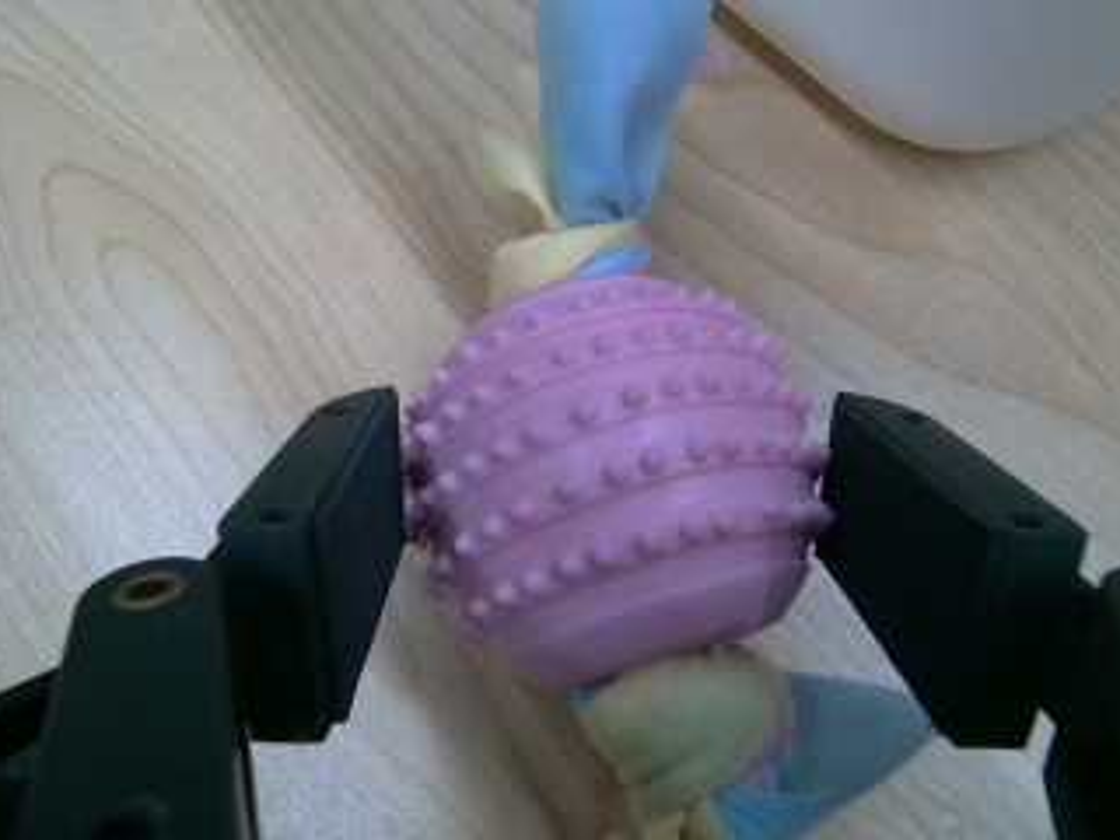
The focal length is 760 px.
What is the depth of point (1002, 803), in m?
0.12
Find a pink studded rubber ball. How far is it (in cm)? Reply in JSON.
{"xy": [610, 460], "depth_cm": 7.9}
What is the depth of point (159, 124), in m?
0.15
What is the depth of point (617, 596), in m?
0.08
